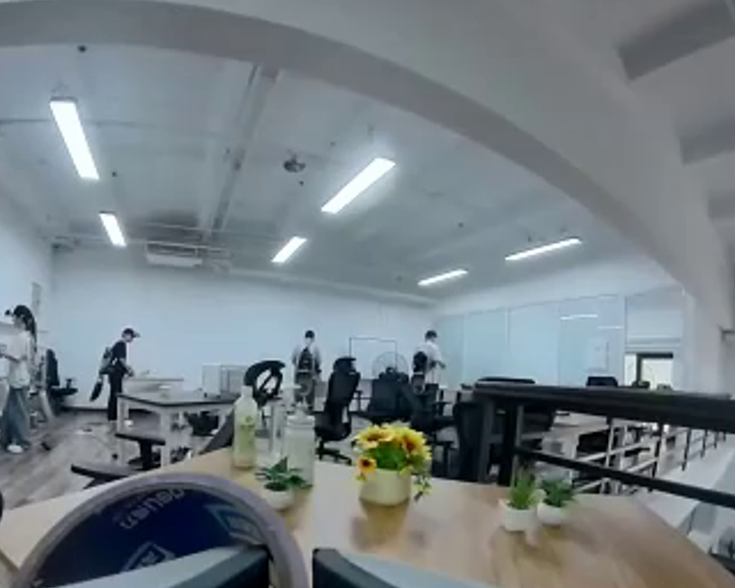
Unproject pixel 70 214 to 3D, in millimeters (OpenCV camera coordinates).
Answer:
(-4388, -1487, 4227)

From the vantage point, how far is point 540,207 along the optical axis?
4798 millimetres

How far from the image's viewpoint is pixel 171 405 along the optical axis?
198.8 cm

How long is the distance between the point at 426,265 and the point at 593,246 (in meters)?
2.845

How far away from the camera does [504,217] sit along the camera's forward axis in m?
5.213

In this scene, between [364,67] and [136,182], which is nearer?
[364,67]

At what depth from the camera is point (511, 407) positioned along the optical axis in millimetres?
1245

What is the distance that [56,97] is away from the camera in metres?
1.827

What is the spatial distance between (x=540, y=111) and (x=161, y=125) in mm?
3245

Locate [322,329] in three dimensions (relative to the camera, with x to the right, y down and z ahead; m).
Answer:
(-0.744, 0.584, 5.810)

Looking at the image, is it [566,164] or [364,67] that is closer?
[364,67]

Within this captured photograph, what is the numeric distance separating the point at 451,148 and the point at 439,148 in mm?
124

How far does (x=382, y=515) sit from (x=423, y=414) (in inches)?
147.95

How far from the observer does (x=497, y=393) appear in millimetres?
1312

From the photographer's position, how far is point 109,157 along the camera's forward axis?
334.6cm

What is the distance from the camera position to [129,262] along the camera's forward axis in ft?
16.550

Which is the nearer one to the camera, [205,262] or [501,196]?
[501,196]

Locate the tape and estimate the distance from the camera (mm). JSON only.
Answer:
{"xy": [171, 531], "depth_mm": 93}
